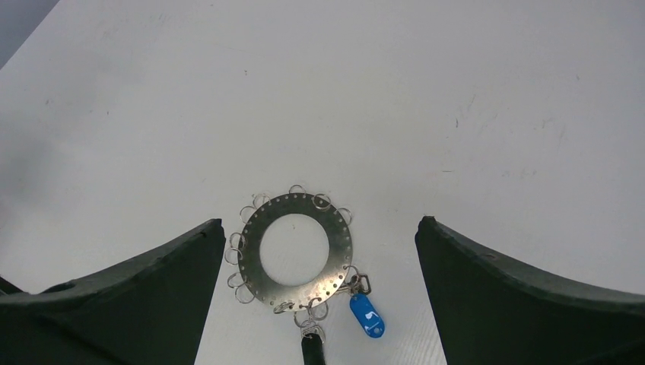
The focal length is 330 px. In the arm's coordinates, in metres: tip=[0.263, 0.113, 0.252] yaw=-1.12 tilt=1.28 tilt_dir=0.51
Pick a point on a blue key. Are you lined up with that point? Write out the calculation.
Blue key: pixel (370, 321)
Where the gripper would land if lowered straight down: (361, 281)
Offset right in the picture ≈ 0.009 m
Offset up in the picture ≈ -0.042 m
Picture right, in the arm's axes = (cos(yaw), sin(yaw)) = (cos(-1.12), sin(-1.12)) = (0.436, -0.900)
Picture up, in the arm's axes = (-sin(yaw), cos(yaw)) = (0.900, 0.436)
Move = offset right * picture right + offset up * picture up = 0.009 * (0.436, -0.900) + (-0.042) * (0.900, 0.436) = (-0.034, -0.026) m
Goal = tip + move = (0.263, 0.113) + (-0.034, -0.026) = (0.229, 0.087) m
Length of the move = sqrt((-0.034)^2 + (-0.026)^2) = 0.043 m
Lined up (within 0.02 m)? 0.043 >= 0.02, so no
